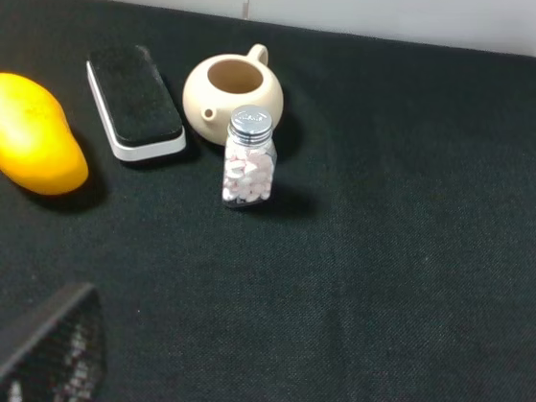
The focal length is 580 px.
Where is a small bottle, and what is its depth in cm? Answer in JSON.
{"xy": [250, 154], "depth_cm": 43.5}
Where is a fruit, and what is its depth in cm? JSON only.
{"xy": [41, 154], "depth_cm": 42.4}
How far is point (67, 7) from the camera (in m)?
0.61
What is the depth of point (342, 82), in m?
0.61
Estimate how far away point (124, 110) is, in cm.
49.2
